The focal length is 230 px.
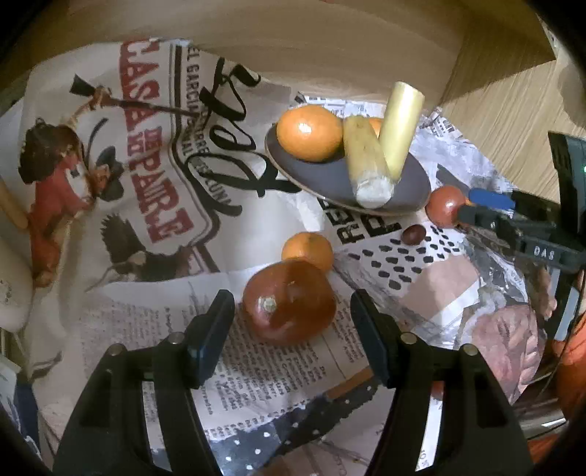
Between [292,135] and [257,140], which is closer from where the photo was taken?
[292,135]

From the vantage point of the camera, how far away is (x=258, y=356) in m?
0.113

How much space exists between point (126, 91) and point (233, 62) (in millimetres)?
113

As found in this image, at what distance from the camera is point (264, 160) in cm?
22.3

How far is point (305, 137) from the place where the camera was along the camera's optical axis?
0.192m

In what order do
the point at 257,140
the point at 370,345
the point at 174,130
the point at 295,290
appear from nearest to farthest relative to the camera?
the point at 370,345 → the point at 295,290 → the point at 174,130 → the point at 257,140

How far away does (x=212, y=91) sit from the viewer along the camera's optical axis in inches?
7.32

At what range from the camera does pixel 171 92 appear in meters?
0.156

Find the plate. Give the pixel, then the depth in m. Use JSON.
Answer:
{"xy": [329, 180], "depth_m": 0.213}

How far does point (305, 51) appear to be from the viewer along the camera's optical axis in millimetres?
250

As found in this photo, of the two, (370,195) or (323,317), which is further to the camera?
(370,195)

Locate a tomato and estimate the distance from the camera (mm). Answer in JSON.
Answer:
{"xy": [288, 304], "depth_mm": 103}

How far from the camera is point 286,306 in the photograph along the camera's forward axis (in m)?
0.103

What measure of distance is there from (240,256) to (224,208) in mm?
49

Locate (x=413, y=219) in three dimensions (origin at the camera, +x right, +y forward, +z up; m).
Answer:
(0.124, 0.207, 0.017)

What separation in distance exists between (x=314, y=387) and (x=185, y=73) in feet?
0.864

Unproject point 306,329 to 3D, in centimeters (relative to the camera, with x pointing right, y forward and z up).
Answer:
(0.7, 10.6, -4.7)

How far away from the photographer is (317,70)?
0.282 meters

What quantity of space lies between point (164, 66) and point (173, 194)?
122mm
